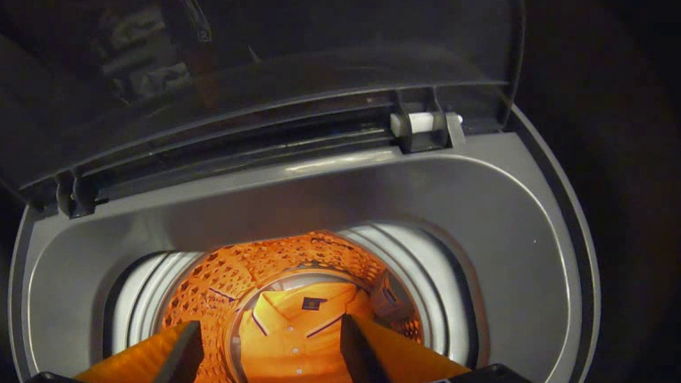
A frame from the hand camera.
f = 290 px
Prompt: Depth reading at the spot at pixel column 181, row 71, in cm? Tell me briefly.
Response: Depth: 12.0 centimetres.

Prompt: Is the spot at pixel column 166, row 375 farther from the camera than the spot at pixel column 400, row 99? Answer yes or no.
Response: no

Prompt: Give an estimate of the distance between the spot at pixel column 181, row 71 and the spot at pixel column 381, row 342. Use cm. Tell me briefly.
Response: 18.4 centimetres or so.

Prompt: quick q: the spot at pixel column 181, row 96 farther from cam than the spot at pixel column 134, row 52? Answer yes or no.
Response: yes

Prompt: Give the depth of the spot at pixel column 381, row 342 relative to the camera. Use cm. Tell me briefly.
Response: About 11.8 centimetres from the camera.

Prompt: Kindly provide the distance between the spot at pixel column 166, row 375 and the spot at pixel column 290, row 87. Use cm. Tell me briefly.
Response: Close to 16.9 centimetres.

